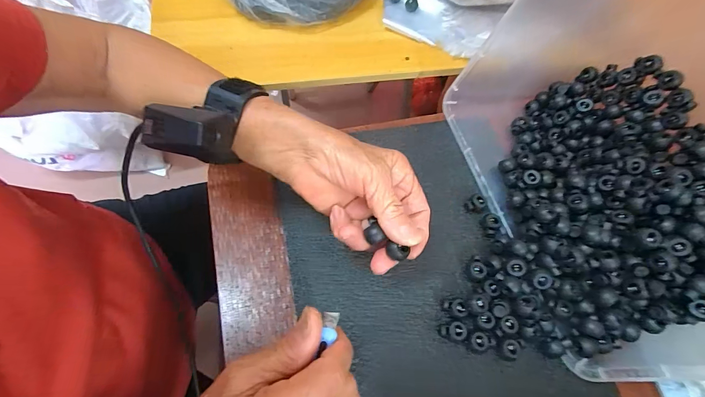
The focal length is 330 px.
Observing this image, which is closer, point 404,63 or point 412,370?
point 412,370

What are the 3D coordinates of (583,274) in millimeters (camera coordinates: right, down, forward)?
(197, 65, 283)

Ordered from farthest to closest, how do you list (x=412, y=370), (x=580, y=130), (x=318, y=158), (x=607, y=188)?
1. (x=580, y=130)
2. (x=607, y=188)
3. (x=412, y=370)
4. (x=318, y=158)

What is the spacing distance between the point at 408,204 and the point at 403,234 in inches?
1.54

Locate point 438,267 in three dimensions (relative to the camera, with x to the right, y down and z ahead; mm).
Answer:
(80, 64, 308)

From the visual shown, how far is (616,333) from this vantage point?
272 mm

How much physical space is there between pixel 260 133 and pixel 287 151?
0.088 feet

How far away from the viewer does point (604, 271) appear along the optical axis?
10.65 inches

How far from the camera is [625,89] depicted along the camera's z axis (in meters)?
0.33

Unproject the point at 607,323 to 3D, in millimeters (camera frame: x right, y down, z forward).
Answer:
(205, 101, 267)

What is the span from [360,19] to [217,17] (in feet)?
0.60

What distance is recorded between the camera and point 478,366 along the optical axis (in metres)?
0.28

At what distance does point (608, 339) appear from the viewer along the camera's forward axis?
0.886 feet

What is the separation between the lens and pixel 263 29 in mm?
423

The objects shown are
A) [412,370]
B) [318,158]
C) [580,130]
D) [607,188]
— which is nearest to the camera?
[318,158]

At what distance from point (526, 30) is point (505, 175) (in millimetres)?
184

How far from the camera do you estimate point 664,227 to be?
272 millimetres

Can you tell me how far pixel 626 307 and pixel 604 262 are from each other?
1.87 inches

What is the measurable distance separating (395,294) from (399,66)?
0.28m

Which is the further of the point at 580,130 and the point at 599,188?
the point at 580,130

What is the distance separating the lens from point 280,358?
7.69 inches

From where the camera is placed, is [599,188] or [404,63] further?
[404,63]

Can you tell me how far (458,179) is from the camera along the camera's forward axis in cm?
34.8
